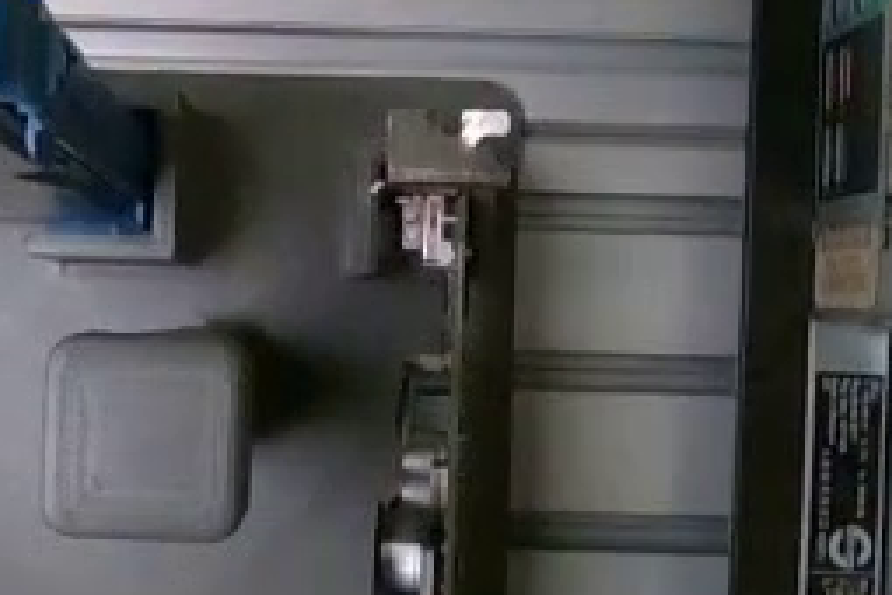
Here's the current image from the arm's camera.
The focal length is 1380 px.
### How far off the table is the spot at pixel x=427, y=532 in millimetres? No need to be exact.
about 76 mm

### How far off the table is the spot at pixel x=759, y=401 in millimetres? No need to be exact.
about 17 mm

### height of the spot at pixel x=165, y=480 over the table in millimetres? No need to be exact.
about 146 mm

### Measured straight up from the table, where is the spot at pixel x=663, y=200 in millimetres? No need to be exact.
about 0 mm

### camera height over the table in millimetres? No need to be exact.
about 340 mm

